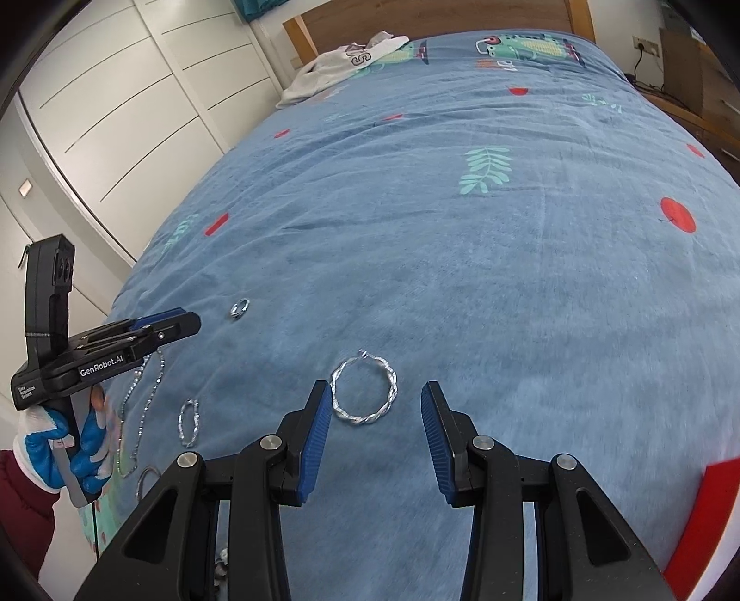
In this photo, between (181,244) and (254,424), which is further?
(181,244)

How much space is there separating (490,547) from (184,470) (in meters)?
0.079

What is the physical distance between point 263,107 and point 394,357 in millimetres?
1815

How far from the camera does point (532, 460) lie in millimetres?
70

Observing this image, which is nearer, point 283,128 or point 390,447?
point 390,447

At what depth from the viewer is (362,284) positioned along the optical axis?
18.9cm

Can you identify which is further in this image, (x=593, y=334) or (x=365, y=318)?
(x=365, y=318)

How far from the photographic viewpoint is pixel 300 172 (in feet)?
1.131

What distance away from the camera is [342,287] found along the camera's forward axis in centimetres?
19.3

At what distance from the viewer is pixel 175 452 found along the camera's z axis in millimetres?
173

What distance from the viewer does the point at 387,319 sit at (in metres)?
0.168

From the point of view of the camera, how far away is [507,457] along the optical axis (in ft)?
0.224

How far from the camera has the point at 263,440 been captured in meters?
0.076

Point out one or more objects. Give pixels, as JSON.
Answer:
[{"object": "chain", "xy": [138, 407]}, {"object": "ring", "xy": [239, 308]}, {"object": "smaller hoop", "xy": [189, 423]}, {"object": "large twisted hoop", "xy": [365, 393]}]

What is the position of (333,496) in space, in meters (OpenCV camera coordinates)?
(-0.021, 0.090, 0.120)

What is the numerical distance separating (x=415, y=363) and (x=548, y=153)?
0.860 feet

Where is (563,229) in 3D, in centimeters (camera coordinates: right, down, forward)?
(13.2, -6.1, 16.4)

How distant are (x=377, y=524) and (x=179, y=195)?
1.367m
